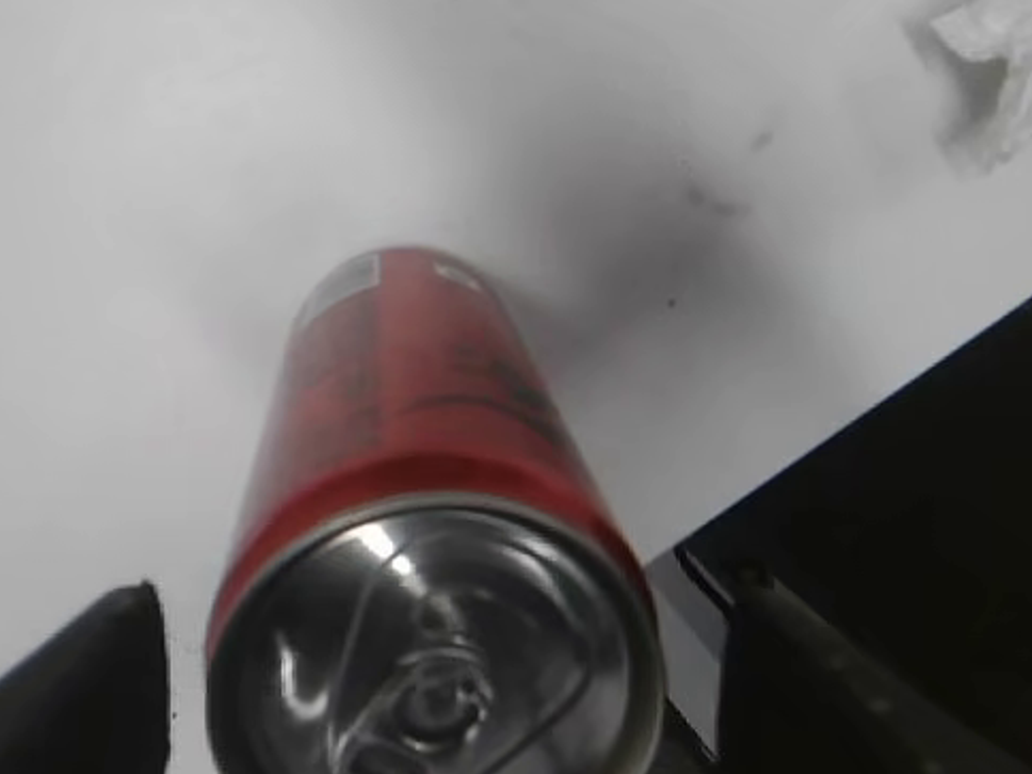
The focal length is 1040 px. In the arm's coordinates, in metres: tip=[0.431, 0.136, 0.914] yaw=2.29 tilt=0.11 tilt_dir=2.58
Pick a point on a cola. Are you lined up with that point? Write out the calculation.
Cola: at (421, 551)
Going straight down, the gripper lands at: (443, 664)
Gap right in the image ≈ -0.002 m
Gap up in the image ≈ 0.014 m
Image right, in the arm's axes = (cos(yaw), sin(yaw)) = (cos(2.29), sin(2.29)) = (-0.659, 0.752)
Image up, in the arm's axes = (-sin(yaw), cos(yaw)) = (-0.752, -0.659)
Move = gap right × image right + gap up × image up = -0.002 × (-0.659, 0.752) + 0.014 × (-0.752, -0.659) = (-0.009, -0.011) m
New position = tip + move = (0.431, 0.136) + (-0.009, -0.011) = (0.422, 0.125) m
Length of the move = √((-0.009)² + (-0.011)²) = 0.014 m
Lined up (within 0.02 m)? 0.014 < 0.02, so yes
